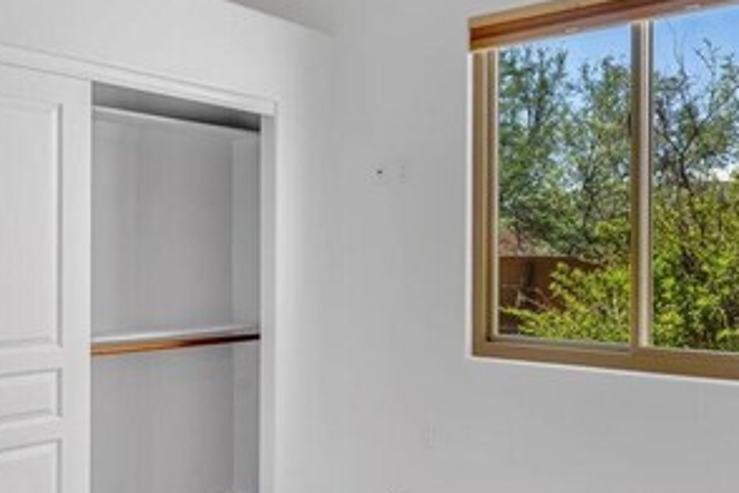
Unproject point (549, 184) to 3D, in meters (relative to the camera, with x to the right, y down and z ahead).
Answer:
(0.74, -0.24, 3.31)

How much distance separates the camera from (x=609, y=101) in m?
3.13

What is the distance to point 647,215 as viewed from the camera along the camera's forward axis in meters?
2.98

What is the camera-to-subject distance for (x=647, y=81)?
2999 millimetres

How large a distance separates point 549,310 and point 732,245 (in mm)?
780

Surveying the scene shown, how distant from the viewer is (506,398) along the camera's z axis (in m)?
3.22

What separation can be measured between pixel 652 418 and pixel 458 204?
46.3 inches

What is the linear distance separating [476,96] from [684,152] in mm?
921

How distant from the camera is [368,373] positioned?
12.1 ft

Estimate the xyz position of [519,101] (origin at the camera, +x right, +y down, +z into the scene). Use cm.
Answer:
(63, -59, 341)

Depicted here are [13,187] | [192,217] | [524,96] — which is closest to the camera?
[13,187]

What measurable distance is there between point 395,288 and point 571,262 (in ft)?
2.61

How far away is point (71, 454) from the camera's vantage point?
2.86 m

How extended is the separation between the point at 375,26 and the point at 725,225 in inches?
70.2

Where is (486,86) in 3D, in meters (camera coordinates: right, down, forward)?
(0.50, -0.66, 3.44)

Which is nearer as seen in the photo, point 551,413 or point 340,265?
point 551,413

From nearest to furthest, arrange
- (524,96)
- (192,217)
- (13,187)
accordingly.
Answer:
(13,187), (524,96), (192,217)

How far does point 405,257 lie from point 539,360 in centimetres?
75

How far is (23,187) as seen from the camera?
276cm

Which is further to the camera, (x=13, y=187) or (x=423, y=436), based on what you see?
(x=423, y=436)

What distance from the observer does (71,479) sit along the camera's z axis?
2.85 m

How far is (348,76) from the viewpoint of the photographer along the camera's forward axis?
383 centimetres

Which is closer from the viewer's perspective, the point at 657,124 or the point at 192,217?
the point at 657,124
